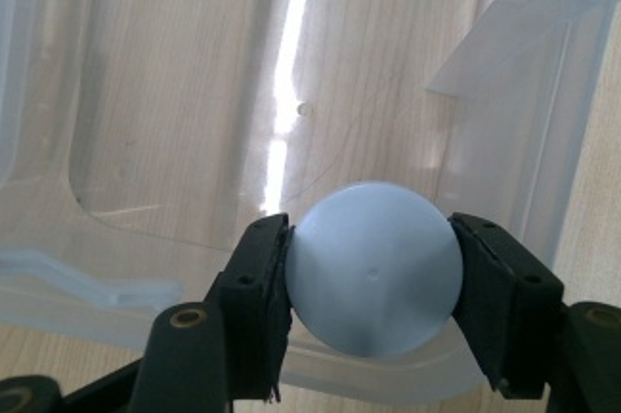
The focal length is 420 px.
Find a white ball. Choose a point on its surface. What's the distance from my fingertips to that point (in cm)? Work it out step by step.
Where the fingertips would meet: pixel (362, 251), depth ≈ 11.4 cm
White ball: pixel (373, 270), depth ≈ 8.5 cm
Ahead = object depth − fingertip depth = 8.5 − 11.4 = -2.9 cm
Right of the fingertips ≈ 0.0 cm
Down from the fingertips ≈ 0.2 cm
Total distance = √(ahead² + right² + down²) = √((-2.9)² + 0.0² + 0.2²) = 2.9 cm
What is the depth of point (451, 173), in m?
0.19
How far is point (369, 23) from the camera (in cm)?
18.7
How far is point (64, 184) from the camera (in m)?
0.20
